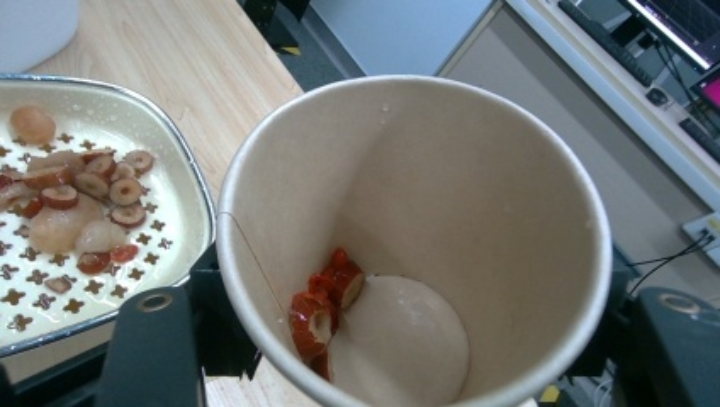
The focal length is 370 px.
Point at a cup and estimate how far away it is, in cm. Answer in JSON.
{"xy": [416, 236], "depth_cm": 13.8}
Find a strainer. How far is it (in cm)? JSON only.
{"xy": [102, 211], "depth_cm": 19.5}
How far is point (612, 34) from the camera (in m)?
1.464
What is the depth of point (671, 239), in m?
1.092
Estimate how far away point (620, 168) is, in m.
1.129
